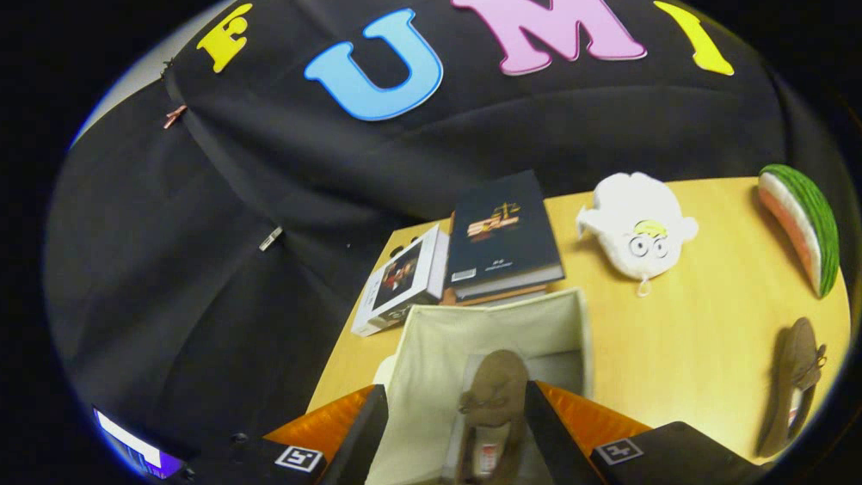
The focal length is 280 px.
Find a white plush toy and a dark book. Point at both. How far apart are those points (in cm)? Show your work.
White plush toy: at (638, 226), depth: about 32.8 cm
Dark book: at (501, 230), depth: about 42.1 cm
Difference across the image: about 18.3 cm
Depth difference = 42.1 - 32.8 = 9.3 cm
Total distance = sqrt(difference across the image^2 + depth difference^2) = sqrt(18.3^2 + 9.3^2) = 20.5 cm
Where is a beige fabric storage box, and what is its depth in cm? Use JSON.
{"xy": [449, 360], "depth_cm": 34.2}
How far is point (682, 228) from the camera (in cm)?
31.5
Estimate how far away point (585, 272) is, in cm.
43.7
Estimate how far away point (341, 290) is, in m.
1.00
